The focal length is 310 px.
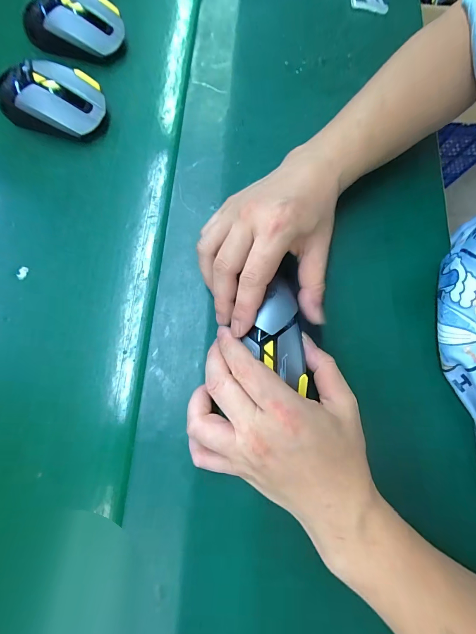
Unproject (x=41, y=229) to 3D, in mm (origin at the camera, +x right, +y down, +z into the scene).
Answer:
(-195, -87, 303)

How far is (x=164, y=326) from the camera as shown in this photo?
27.6cm

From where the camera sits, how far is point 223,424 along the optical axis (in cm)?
22.6

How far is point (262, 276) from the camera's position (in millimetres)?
221

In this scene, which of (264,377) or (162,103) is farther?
(162,103)

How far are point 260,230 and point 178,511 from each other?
0.226 meters

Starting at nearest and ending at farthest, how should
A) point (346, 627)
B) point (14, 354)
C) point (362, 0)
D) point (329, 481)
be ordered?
point (329, 481) < point (346, 627) < point (14, 354) < point (362, 0)

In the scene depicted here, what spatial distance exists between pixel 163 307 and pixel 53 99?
0.242 m

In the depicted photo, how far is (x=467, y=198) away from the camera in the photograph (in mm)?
1115

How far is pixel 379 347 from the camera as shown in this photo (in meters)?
0.285

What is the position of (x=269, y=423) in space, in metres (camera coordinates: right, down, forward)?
(0.021, 0.071, 0.209)

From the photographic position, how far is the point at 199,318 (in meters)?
0.280

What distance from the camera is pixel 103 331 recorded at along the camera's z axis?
0.283 m

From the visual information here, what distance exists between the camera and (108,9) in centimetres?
34.4

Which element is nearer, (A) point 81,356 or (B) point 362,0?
(A) point 81,356

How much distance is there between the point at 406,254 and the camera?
0.329 m

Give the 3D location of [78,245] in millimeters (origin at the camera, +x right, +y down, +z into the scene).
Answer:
(-157, -71, 302)

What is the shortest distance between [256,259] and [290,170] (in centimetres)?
9.5

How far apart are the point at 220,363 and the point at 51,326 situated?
167 mm

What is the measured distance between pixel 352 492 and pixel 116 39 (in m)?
0.507

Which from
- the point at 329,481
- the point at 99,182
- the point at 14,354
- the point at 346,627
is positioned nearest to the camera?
the point at 329,481

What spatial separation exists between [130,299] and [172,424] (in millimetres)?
119

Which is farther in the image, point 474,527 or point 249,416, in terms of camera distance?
point 474,527
